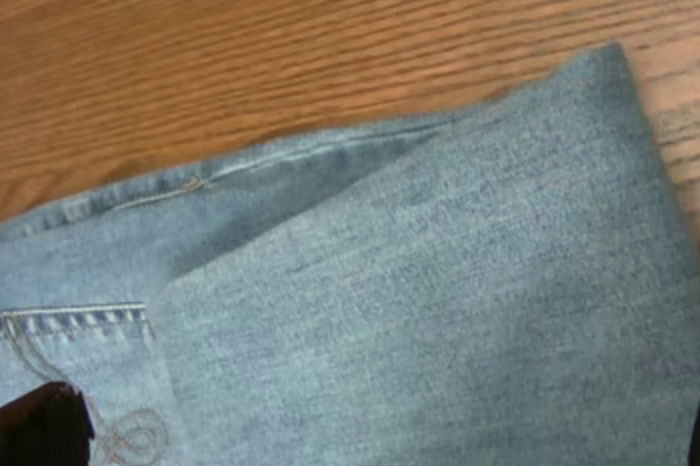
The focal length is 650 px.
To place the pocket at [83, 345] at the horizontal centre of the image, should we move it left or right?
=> Right.
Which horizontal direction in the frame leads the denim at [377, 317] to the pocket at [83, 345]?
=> Left.
